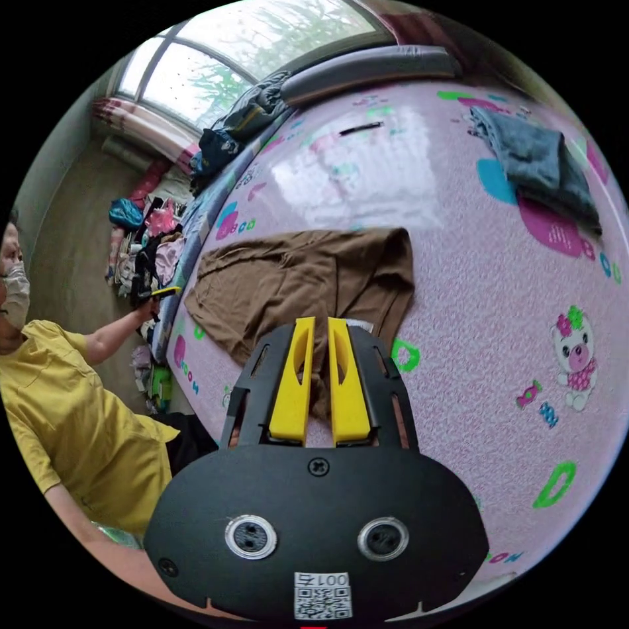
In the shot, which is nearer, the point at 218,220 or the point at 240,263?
the point at 240,263

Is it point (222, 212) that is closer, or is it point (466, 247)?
point (466, 247)

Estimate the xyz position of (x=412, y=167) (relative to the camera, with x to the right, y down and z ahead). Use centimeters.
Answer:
(19.9, -30.1, 27.9)

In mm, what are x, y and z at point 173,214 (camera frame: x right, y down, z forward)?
(-1259, -907, 1252)

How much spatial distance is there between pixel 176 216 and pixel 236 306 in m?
1.578

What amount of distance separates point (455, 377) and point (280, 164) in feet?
2.608

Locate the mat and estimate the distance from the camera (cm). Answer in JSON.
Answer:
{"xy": [460, 263], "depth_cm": 21.0}

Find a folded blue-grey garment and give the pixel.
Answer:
(536,164)

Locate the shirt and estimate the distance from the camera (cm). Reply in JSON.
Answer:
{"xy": [295, 283], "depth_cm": 31.4}

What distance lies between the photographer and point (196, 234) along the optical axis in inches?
28.28

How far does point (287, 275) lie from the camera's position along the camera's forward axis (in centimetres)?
33.1

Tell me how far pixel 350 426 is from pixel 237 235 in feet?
2.112

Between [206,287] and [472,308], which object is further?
[206,287]

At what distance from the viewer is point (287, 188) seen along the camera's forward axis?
47.3 centimetres

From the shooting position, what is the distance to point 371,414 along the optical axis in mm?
63

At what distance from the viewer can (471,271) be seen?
0.653 ft

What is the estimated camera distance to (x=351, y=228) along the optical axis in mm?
322

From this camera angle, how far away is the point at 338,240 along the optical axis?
0.306 m

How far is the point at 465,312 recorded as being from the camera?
195mm

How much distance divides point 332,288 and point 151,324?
1.110 meters
